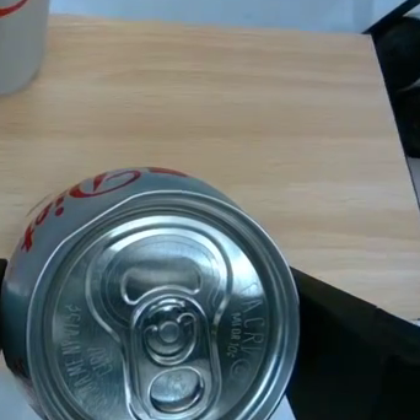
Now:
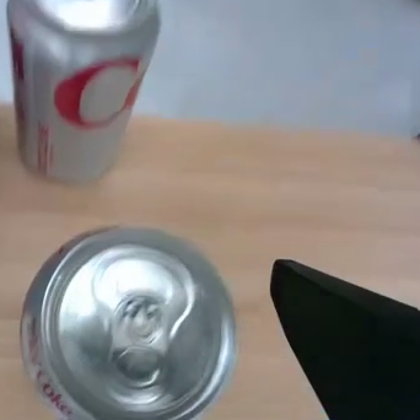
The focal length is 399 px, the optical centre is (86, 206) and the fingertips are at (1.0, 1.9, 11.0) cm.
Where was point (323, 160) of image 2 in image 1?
[271, 61]
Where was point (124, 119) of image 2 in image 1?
[41, 7]
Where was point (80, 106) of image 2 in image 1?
out of view
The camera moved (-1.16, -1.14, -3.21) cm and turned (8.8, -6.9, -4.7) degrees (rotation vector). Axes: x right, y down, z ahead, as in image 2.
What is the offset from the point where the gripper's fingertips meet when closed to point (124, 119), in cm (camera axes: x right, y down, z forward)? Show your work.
Same point in image 1: (41, 7)
Lens distortion: small
With the camera's turn undone = (41, 7) rotated by (-8.8, 6.9, 4.7) degrees = (103, 78)
Parallax in y = 78 - 119 = -41 px
Pixels from centre = 78 - 206 = -128 px
Depth = (focal length * move down - pixels from centre * move ahead) / parallax = (399 * (-1.14) - (-128) * (-3.21)) / (-41) = (-454.86 - 410.88) / (-41) = -865.74 / (-41) = 21.1 cm
Right of the camera = (x - centre x) * depth / focal length = (124 - 86) * 21.1 / 399 = 2.0 cm
Down from the camera = (y - centre y) * depth / focal length = (119 - 206) * 21.1 / 399 = -4.6 cm
Offset = (right, down, depth) - fingertips = (2.0, -4.6, 21.1) - (1.0, 1.9, 11.0) = (1.0, -6.5, 10.1) cm
If I closed now, would that point be between the fingertips? no
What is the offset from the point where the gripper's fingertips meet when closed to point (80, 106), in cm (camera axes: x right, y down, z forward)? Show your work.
Same point in image 1: out of view, so can't triangulate
Depth by eye ~ 17.3 cm
Right of the camera = (x - centre x) * depth / focal length = (80 - 86) * 17.3 / 399 = -0.3 cm
Down from the camera = (y - centre y) * depth / focal length = (106 - 206) * 17.3 / 399 = -4.3 cm
Offset = (right, down, depth) - fingertips = (-0.3, -4.3, 17.3) - (1.0, 1.9, 11.0) = (-1.3, -6.2, 6.3) cm
If I closed now, would that point be between the fingertips? no
